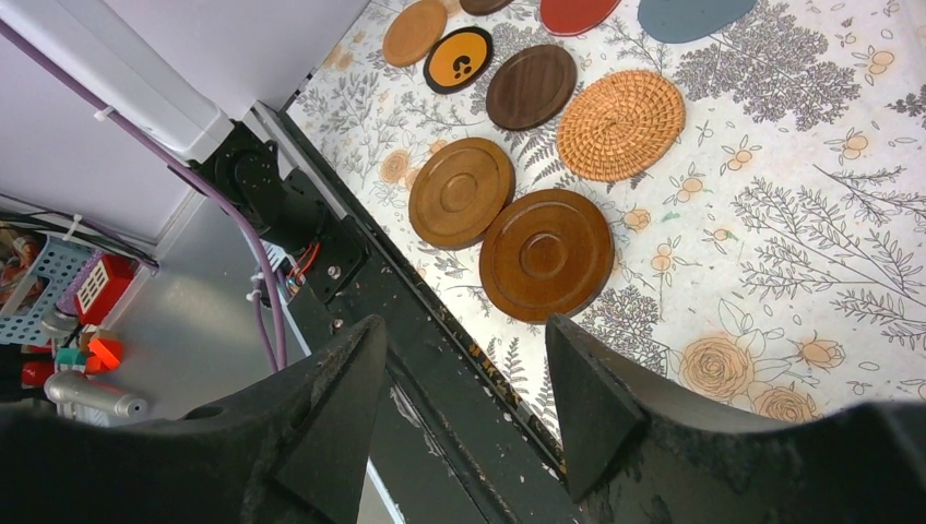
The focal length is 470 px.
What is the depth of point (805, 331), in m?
0.273
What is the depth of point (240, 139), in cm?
42.7
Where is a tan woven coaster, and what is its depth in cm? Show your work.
Position in the image: (621, 122)
Opposite edges: (569, 167), (670, 84)
Span in pixels = √((670 − 569)² + (167 − 84)²) = 131 px
True span ≈ 9.8 cm
Depth = focal length × true span / span in pixels = 470 × 9.8 / 131 = 35.2 cm
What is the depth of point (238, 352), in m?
0.545
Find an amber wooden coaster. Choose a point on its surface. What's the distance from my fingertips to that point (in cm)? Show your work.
Where the fingertips would meet: pixel (465, 325), depth ≈ 14.9 cm
Amber wooden coaster: pixel (548, 246), depth ≈ 37.2 cm
Ahead = object depth − fingertip depth = 37.2 − 14.9 = 22.3 cm
Right of the fingertips ≈ 6.4 cm
Down from the fingertips ≈ -3.5 cm
Total distance = √(ahead² + right² + down²) = √(22.3² + 6.4² + (-3.5)²) = 23.5 cm
